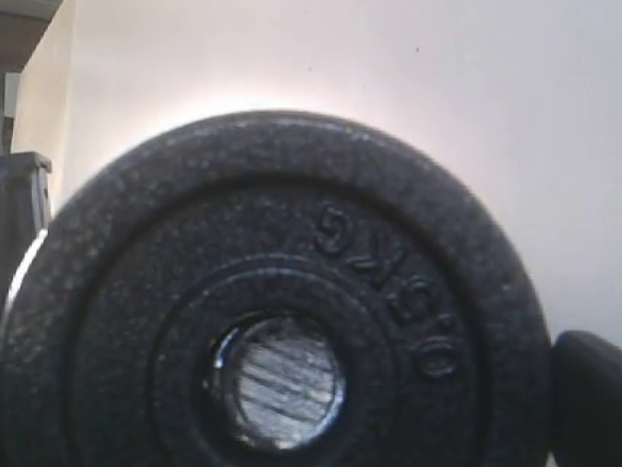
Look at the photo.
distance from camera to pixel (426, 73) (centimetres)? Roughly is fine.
Its depth is about 24 centimetres.

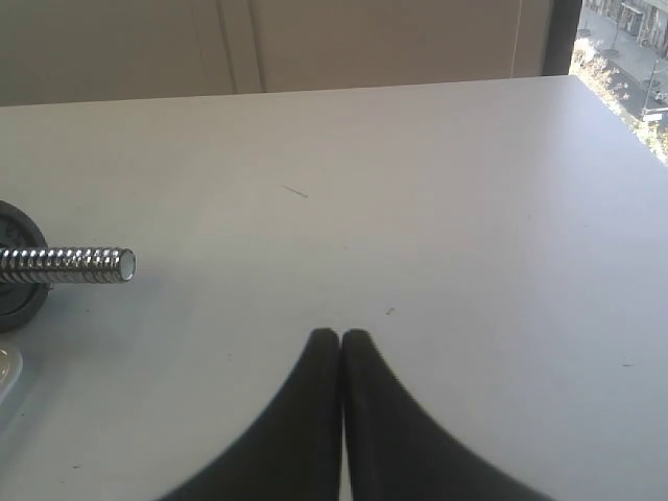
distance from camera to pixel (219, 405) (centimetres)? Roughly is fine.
Its depth is about 29 centimetres.

